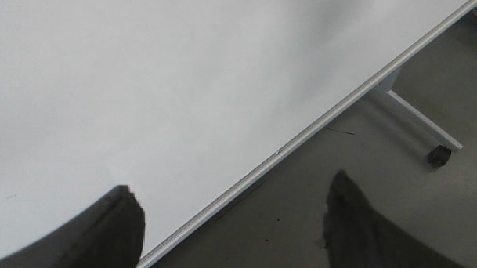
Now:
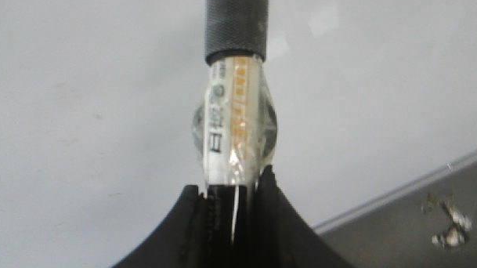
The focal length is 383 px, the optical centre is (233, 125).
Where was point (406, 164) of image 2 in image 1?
[244, 153]
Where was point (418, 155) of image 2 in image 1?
[250, 145]
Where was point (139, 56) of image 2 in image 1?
[17, 75]
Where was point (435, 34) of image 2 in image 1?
[219, 52]
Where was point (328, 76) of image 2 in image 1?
[158, 84]
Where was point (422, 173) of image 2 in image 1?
[260, 161]
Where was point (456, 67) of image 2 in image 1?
[244, 73]
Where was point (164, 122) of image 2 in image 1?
[43, 128]
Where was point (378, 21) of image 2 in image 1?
[178, 45]
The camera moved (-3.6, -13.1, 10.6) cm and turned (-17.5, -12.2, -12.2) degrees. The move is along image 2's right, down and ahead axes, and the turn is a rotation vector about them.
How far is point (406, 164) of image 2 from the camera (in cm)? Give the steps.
Match in image 1: (244, 153)
Lens distortion: small
Without the rotation = (244, 153) rotated by (17.5, 12.2, 12.2) degrees = (335, 45)
Disparity in y = 45 − 164 = -119 px
Pixels from centre = 45 − 125 = -80 px
Depth = (focal length × move down − pixels from centre × move ahead) / disparity = (383 × (-13.1) − (-80) × 10.6) / (-119) = (-5017.3 − (-848)) / (-119) = -4169.3 / (-119) = 35.0 cm
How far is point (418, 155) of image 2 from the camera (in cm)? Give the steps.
Match in image 1: (250, 145)
Lens distortion: small
Without the rotation = (250, 145) rotated by (17.5, 12.2, 12.2) degrees = (344, 38)
Disparity in y = 38 − 155 = -117 px
Pixels from centre = 38 − 125 = -87 px
Depth = (focal length × move down − pixels from centre × move ahead) / disparity = (383 × (-13.1) − (-87) × 10.6) / (-117) = (-5017.3 − (-922.2)) / (-117) = -4095.1 / (-117) = 35.0 cm
